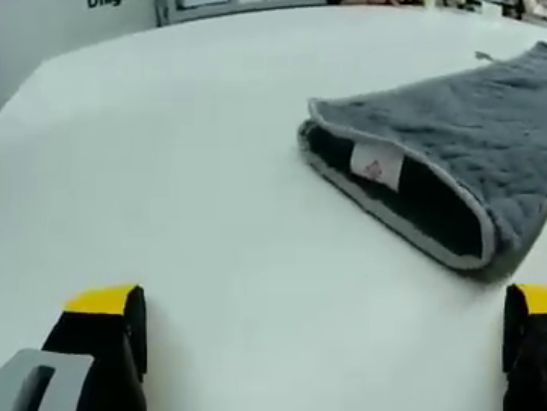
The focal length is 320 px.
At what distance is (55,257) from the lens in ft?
0.505

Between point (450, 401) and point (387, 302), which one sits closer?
point (450, 401)

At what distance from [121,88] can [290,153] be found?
26.6 centimetres

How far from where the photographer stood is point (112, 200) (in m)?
0.195

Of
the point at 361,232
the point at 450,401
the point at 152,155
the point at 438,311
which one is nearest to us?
the point at 450,401

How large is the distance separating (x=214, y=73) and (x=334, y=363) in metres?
0.382

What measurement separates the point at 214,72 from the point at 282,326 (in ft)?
1.198

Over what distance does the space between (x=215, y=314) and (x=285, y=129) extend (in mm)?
180

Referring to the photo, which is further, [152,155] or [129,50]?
[129,50]

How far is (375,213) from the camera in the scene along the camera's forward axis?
0.180m

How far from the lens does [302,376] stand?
0.373ft

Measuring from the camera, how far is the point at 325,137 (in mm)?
201

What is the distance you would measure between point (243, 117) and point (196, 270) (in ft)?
0.577

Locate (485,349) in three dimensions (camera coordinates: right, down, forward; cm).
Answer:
(8.9, 6.9, 11.1)

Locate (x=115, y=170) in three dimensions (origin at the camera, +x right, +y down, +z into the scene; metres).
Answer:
(-0.119, -0.021, 0.221)

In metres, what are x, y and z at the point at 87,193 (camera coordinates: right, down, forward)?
(-0.132, -0.003, 0.200)

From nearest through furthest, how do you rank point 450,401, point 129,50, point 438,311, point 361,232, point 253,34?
1. point 450,401
2. point 438,311
3. point 361,232
4. point 129,50
5. point 253,34

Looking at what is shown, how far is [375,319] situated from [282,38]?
60.8cm

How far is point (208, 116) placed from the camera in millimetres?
293

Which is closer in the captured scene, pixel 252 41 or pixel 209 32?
pixel 252 41

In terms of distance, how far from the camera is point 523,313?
0.264ft

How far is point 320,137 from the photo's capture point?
202 millimetres

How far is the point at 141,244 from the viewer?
16.7 centimetres
